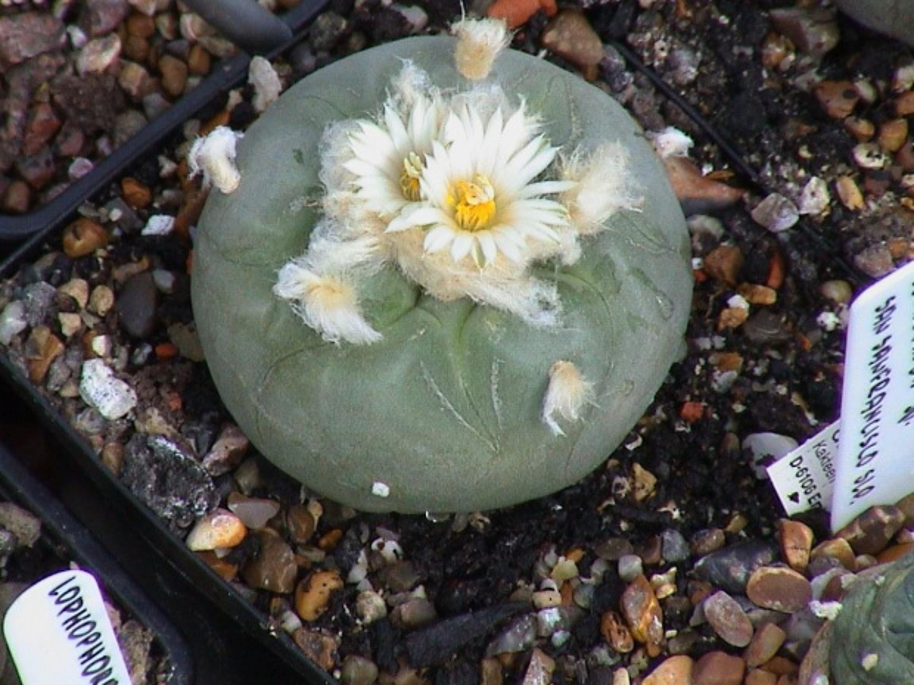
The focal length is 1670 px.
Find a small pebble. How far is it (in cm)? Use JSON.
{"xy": [643, 615], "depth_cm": 29.3}
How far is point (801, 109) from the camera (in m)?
0.338
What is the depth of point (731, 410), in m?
0.314
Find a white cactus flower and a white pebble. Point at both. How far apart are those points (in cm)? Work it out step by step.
White cactus flower: pixel (487, 189), depth ≈ 24.5 cm
White pebble: pixel (105, 391), depth ≈ 30.7 cm
Gap in the image plane ≈ 7.6 cm
Depth gap = 30.7 − 24.5 = 6.2 cm
Distance = √(gap in the image plane² + depth gap²) = √(7.6² + 6.2²) = 9.8 cm
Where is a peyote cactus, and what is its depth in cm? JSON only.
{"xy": [440, 277], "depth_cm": 24.7}
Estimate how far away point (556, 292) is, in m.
0.250
